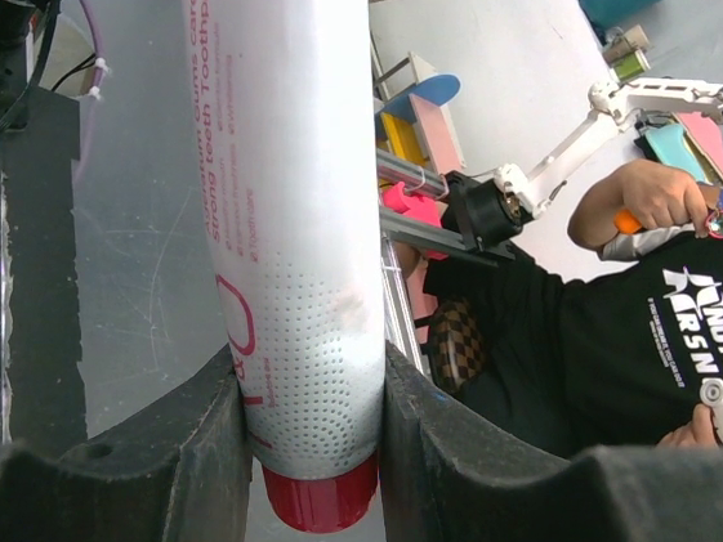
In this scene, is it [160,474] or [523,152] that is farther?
[523,152]

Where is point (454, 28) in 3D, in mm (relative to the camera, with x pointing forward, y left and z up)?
(2500, -406, 1071)

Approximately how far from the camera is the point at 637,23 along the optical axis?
225.2 cm

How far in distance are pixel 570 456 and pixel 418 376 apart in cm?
97.3

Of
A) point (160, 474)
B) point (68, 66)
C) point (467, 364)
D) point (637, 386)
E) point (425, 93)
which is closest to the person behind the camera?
point (160, 474)

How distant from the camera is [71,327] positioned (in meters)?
0.409

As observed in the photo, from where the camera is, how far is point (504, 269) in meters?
1.132

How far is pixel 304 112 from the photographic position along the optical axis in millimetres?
79

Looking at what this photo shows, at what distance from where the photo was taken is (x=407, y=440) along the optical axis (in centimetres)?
9.0

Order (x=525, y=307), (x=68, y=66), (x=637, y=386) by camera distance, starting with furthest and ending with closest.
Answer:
(x=525, y=307) → (x=637, y=386) → (x=68, y=66)

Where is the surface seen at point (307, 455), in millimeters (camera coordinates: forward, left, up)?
(107, 11, -36)

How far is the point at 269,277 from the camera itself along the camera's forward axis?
0.090 metres

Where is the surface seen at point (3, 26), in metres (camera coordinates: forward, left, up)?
(0.421, 0.285, 0.195)

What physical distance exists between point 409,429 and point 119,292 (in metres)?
0.420

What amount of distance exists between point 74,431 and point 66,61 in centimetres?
33.7

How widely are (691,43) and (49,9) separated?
2368mm

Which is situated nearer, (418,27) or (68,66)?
(68,66)

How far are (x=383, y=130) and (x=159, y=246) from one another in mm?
1657

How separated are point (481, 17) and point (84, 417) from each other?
247.8cm

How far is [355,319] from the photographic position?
97 mm

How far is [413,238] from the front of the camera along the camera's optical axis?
2.797 feet

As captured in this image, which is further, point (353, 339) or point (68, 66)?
point (68, 66)

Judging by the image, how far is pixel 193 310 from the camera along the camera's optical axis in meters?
0.506
